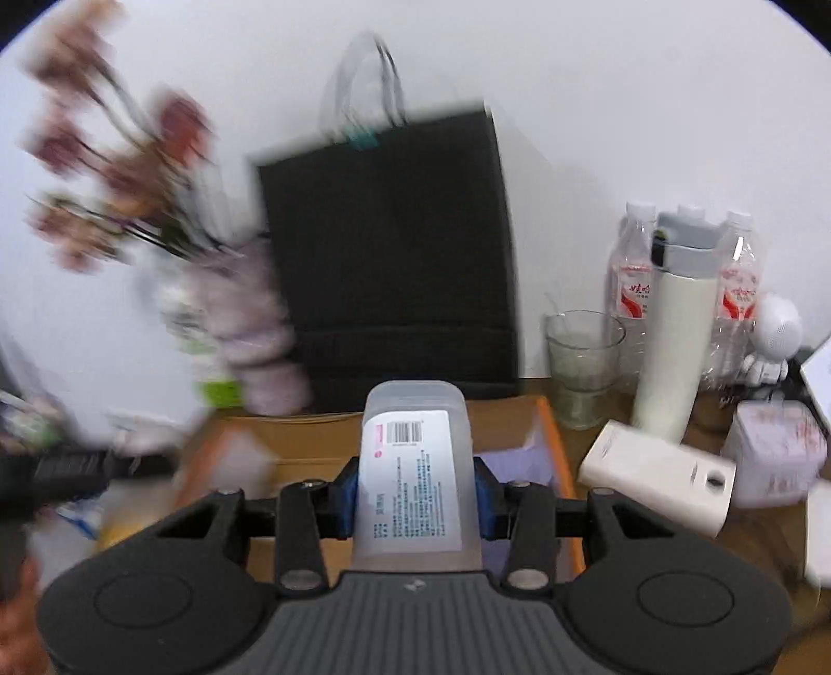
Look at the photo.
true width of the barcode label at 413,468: 3 cm
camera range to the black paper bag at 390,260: 36 cm
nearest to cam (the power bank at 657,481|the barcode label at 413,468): the barcode label
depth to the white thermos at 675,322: 27 cm
